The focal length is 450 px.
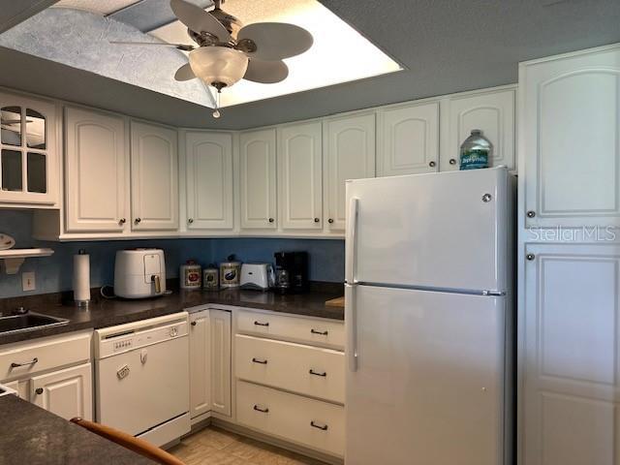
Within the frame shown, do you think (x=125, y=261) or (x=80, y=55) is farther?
(x=125, y=261)

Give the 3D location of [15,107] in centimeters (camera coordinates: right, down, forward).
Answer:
(-150, -64, 228)

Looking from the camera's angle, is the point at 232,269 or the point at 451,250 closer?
the point at 451,250

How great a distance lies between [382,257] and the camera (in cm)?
211

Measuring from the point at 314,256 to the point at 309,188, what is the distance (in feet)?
1.83

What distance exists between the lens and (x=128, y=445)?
38.7 inches

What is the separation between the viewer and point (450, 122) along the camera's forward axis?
2414mm

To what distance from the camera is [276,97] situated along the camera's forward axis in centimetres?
248

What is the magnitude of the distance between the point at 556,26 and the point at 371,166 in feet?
3.98

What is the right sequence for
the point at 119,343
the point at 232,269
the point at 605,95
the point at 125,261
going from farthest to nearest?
the point at 232,269
the point at 125,261
the point at 119,343
the point at 605,95

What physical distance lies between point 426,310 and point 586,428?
2.53 feet

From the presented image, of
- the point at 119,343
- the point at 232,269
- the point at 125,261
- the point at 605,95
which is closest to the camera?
the point at 605,95

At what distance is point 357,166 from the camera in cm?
272

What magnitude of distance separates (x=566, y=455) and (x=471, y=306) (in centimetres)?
72

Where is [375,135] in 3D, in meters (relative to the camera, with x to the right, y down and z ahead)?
(0.39, -0.58, 2.65)

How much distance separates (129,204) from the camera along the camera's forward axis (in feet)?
9.24

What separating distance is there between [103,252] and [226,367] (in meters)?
1.13

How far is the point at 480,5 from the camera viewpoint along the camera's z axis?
1479 millimetres

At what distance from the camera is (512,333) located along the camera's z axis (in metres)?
2.00

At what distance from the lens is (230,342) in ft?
9.39

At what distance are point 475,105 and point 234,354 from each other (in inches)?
79.9

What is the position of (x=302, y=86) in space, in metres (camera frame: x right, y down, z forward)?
(-0.04, -0.78, 2.39)

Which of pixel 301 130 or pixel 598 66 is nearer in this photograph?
pixel 598 66
